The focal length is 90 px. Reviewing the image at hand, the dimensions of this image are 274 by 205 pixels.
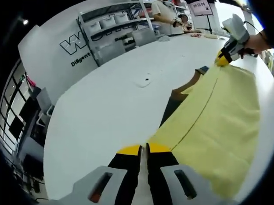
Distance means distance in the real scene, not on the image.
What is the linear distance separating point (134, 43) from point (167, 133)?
6.920ft

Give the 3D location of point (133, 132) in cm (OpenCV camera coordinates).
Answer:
(-0.6, 5.3, 15.9)

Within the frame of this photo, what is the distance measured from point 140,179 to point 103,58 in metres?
1.795

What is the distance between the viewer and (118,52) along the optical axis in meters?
1.514

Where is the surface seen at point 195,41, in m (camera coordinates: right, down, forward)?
(0.506, -0.530, 0.548)

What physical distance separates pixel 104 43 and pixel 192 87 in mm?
2486

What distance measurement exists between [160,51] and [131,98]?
408mm

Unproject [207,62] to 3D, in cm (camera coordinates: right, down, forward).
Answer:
(25.8, -14.6, 24.6)

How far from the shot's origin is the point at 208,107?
5.30 inches

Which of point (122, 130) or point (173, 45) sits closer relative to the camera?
point (122, 130)

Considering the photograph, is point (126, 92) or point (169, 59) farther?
point (169, 59)

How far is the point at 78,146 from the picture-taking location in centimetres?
17.1

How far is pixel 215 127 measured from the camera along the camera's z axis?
0.331 ft

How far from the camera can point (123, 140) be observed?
0.153 metres

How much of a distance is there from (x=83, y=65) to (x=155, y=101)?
2349 mm

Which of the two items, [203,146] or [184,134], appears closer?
[203,146]

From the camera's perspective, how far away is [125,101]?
0.755ft

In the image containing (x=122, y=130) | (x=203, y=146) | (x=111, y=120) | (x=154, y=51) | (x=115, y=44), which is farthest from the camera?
(x=115, y=44)

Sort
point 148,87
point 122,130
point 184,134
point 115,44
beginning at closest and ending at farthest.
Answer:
point 184,134
point 122,130
point 148,87
point 115,44

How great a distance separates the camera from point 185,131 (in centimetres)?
12.2

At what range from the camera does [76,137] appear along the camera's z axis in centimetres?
19.4

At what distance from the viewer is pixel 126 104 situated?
8.67 inches

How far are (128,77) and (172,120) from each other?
9.57 inches
